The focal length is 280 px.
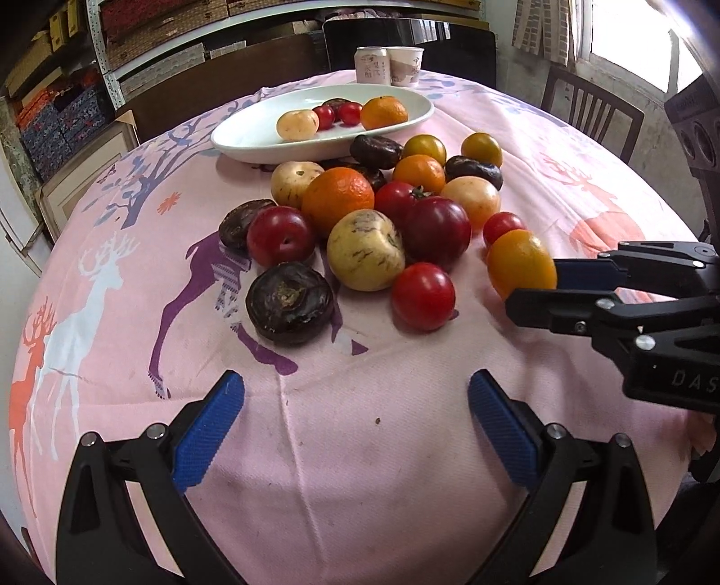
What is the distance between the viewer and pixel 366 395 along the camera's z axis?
0.378 feet

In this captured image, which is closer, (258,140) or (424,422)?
(424,422)

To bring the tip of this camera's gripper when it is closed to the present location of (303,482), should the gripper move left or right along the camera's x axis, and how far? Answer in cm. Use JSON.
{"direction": "left", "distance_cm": 2.1}

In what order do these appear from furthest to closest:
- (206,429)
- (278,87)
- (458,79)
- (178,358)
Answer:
(278,87), (458,79), (178,358), (206,429)

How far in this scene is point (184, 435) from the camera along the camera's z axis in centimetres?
6.5

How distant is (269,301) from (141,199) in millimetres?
290

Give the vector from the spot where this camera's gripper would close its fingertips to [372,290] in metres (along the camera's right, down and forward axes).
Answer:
(0.008, -0.038, 0.005)

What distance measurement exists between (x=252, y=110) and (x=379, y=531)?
442 millimetres

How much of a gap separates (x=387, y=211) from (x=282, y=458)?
0.144 meters

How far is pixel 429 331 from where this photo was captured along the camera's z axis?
13.1 centimetres

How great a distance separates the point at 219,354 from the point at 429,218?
5.12 inches

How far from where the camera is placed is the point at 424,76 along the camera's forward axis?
44.8cm

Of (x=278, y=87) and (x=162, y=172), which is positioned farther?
(x=278, y=87)

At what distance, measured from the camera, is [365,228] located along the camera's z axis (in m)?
0.125

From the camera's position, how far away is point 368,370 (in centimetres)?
12.2

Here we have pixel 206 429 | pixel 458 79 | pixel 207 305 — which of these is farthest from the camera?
pixel 458 79

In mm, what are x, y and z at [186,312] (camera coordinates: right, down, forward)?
(-106, 10, 150)

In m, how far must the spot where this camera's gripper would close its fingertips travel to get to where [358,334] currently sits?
0.017

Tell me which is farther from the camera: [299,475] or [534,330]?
[534,330]

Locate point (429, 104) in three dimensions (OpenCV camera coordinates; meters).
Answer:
(0.082, -0.214, 0.246)

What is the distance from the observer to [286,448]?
103mm

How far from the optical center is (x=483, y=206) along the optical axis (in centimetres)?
15.0

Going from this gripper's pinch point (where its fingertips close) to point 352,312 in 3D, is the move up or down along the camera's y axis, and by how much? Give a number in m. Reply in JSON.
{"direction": "up", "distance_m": 0.027}

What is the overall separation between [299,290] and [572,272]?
142 millimetres

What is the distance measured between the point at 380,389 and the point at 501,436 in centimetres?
5.6

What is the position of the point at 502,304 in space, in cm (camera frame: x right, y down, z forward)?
(7.9, 0.4, 13.4)

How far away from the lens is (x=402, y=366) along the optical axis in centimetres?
12.2
